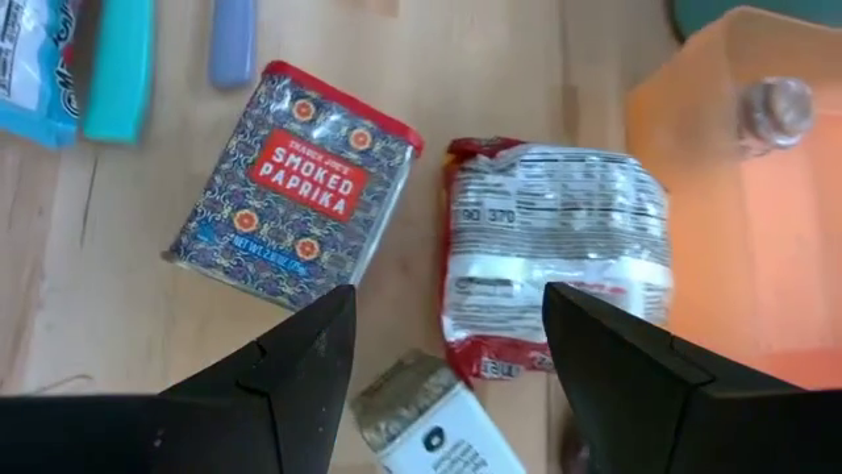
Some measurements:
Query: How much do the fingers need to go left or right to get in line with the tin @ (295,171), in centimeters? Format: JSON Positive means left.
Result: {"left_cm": 5.4}
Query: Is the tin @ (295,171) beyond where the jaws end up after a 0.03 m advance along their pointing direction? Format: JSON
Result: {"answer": true}
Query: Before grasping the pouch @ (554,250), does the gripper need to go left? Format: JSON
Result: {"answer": false}
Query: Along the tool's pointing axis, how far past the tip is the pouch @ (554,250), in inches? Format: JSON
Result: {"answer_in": 3.0}
